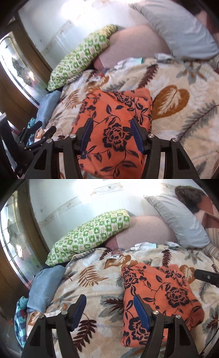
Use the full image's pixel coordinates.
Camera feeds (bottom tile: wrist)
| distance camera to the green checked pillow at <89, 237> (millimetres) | 471 |
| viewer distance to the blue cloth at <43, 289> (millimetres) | 346 |
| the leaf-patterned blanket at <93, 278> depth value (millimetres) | 401 |
